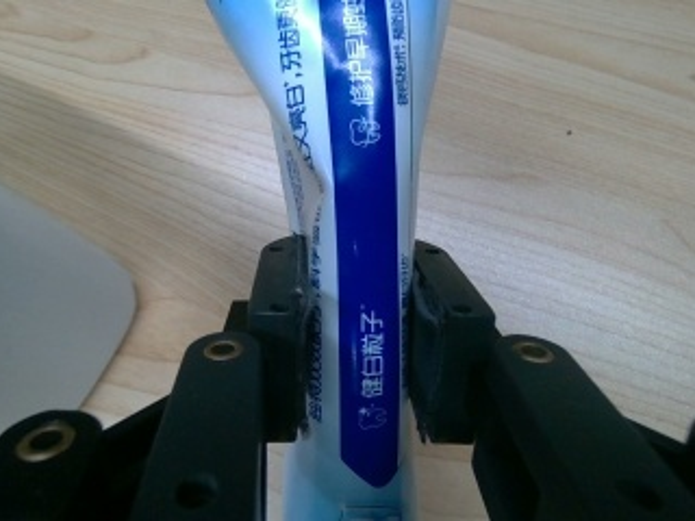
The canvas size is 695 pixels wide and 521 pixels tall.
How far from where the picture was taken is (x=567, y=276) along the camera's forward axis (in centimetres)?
17.0

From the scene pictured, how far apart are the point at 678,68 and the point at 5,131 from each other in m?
0.28

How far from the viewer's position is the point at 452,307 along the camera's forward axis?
7.8 centimetres

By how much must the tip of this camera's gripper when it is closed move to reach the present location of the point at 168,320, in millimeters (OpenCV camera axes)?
(-68, 16, 60)

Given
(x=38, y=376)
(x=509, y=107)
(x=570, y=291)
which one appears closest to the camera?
(x=38, y=376)

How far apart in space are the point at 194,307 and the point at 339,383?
0.10m

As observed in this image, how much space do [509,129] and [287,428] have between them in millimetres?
151

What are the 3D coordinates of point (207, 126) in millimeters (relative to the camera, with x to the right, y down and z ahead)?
(-60, -57, 196)

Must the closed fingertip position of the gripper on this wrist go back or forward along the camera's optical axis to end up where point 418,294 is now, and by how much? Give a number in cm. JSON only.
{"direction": "back", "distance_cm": 2.4}

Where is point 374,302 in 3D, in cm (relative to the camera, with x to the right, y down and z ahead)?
(0.5, 0.7, 8.3)

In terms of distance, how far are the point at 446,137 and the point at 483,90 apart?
0.086ft

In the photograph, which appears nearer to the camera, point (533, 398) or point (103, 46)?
point (533, 398)

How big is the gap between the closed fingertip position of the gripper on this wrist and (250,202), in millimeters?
87

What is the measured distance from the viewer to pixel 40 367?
0.439ft

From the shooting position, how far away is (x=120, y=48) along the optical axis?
212 mm

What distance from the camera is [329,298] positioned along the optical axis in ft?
0.27

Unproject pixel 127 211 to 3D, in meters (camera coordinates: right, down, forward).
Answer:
(-0.091, -0.020, 0.187)

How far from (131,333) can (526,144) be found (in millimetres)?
166

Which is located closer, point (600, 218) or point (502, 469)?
point (502, 469)

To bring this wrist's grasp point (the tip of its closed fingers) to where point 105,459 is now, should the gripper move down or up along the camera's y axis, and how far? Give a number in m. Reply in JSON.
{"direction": "down", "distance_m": 0.019}

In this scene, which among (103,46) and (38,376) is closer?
(38,376)

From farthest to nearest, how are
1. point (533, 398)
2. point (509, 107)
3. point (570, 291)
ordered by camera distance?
1. point (509, 107)
2. point (570, 291)
3. point (533, 398)

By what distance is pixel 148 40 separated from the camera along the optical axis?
212mm

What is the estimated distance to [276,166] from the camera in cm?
18.8

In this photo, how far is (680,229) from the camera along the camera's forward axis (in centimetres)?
17.2

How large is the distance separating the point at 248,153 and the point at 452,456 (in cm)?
13.6

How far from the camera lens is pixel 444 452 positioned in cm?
15.5
